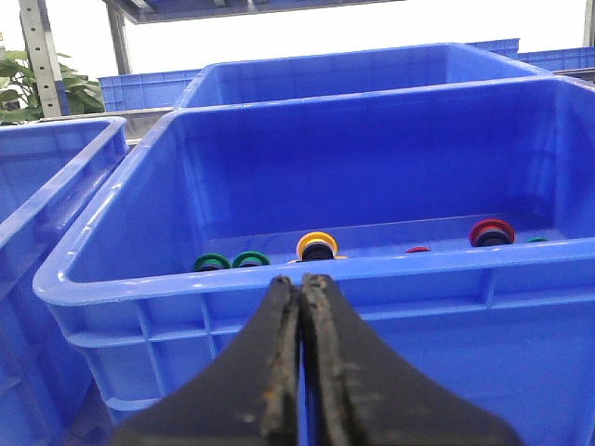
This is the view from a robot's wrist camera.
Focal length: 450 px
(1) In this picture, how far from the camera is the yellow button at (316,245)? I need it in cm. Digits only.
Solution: 41.9
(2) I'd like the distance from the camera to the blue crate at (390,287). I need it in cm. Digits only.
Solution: 21.2
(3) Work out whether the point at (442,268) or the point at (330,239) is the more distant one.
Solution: point at (330,239)
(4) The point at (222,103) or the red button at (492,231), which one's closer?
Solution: red button at (492,231)
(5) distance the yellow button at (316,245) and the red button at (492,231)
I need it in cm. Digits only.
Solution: 15.7
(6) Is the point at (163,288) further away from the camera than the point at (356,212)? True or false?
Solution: false
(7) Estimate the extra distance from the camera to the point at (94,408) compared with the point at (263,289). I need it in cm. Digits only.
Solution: 12.1
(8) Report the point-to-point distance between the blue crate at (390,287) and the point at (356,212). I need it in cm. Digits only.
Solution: 33.0
